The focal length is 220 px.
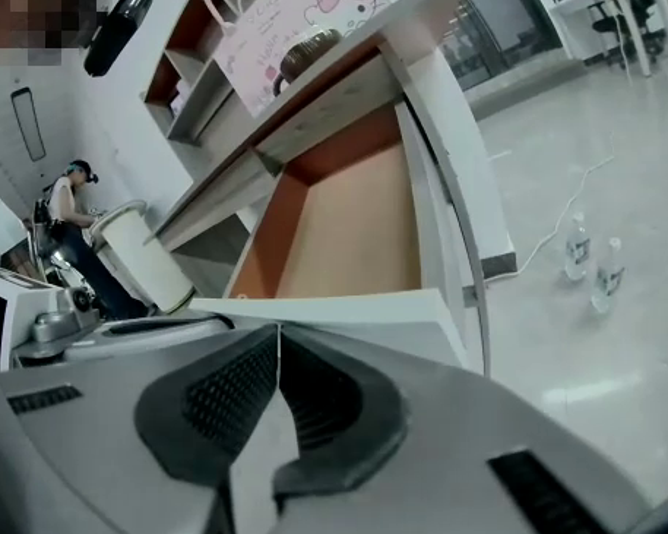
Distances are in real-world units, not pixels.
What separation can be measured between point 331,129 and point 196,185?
0.794 ft

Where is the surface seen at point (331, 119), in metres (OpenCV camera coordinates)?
(0.003, -0.176, 0.231)

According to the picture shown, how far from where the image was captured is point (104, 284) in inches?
45.42

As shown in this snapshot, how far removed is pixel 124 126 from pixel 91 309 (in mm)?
1695

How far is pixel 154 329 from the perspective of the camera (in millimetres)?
119

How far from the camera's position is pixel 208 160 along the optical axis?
81.4 cm

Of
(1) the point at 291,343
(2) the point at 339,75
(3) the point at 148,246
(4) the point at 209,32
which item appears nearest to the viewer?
(1) the point at 291,343

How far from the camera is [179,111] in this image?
0.553 metres

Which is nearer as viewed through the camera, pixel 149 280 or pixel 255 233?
pixel 255 233

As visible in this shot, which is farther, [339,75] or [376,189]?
[376,189]

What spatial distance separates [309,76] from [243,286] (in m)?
0.229

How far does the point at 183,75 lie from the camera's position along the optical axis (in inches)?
17.75

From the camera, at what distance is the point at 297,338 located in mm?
102

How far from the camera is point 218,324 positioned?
0.138 metres

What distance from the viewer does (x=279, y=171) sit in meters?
0.302

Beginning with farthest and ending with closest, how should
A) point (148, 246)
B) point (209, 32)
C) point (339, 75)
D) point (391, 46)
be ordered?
point (148, 246), point (209, 32), point (339, 75), point (391, 46)

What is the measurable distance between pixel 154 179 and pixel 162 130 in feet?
2.122

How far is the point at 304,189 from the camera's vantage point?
331 mm

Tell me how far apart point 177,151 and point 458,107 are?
103.3 centimetres

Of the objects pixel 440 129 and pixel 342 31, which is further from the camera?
pixel 440 129

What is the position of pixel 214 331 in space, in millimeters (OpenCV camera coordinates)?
(-77, 45, 133)

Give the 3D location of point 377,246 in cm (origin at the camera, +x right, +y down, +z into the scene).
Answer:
(4.4, -2.0, 22.4)

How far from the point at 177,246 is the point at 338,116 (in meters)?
0.656
